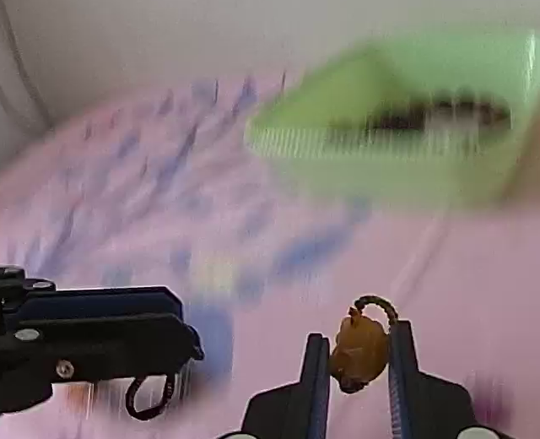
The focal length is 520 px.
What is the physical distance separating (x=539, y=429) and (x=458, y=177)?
5.09 inches

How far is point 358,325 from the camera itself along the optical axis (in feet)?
0.40

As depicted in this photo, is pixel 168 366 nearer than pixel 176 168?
Yes

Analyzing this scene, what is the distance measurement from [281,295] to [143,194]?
0.674 feet

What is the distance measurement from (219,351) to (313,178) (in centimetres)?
11.9

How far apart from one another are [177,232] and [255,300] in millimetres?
107

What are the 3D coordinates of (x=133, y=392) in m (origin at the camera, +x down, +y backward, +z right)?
(0.087, -0.249, -0.072)

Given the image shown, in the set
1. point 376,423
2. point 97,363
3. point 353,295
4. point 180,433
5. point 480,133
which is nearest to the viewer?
point 97,363

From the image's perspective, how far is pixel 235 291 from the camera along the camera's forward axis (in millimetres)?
284

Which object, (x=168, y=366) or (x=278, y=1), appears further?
(x=278, y=1)

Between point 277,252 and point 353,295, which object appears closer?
point 353,295

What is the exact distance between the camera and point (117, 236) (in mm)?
385

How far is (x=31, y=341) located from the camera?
127 millimetres

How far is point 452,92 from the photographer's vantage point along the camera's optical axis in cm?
37.1

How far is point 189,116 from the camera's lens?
544 millimetres

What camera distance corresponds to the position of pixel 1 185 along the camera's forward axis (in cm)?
61.5

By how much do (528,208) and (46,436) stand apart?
0.946 feet

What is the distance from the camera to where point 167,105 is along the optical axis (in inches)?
23.99

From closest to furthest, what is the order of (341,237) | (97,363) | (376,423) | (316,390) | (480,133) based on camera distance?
(316,390), (97,363), (376,423), (341,237), (480,133)

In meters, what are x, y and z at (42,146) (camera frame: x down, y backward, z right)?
(-0.100, -0.678, -0.324)

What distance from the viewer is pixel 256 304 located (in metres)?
0.27

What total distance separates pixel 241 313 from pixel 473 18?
0.983 feet

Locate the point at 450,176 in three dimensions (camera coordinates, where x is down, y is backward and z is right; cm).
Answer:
(-2.2, -24.2, 8.8)
